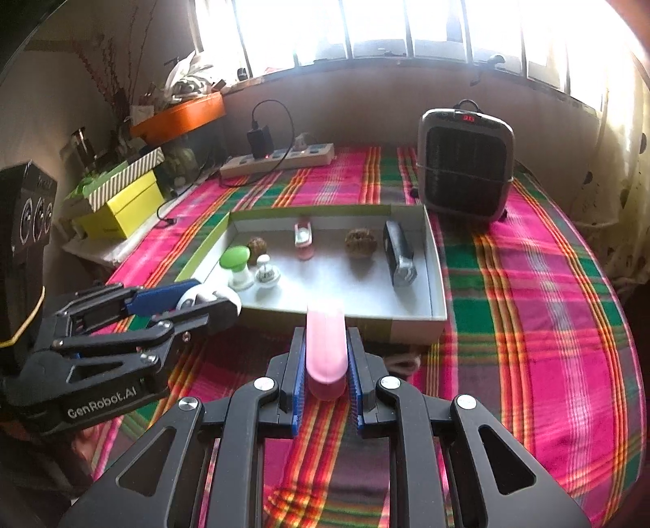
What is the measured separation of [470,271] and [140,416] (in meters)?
0.345

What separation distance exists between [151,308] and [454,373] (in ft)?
0.712

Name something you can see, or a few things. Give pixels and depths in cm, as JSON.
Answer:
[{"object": "pink clip", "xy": [325, 349], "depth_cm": 10.3}]

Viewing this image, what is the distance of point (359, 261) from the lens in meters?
0.250

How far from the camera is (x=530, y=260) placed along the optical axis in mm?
212

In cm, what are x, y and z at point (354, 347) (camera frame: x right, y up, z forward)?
(1.3, -3.2, 10.2)

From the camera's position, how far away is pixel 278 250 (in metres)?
0.281

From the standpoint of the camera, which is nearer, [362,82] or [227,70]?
[362,82]

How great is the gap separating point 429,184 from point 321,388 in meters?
0.261

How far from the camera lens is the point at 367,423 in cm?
6.6

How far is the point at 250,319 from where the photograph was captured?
0.193 meters

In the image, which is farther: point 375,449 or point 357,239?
point 357,239

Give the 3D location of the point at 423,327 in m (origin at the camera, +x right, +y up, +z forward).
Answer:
(0.068, -0.037, 0.158)

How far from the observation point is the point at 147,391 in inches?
2.78

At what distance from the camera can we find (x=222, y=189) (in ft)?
1.535

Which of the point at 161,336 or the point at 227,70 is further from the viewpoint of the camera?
the point at 227,70

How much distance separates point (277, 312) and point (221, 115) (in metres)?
0.635

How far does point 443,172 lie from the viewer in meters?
0.245
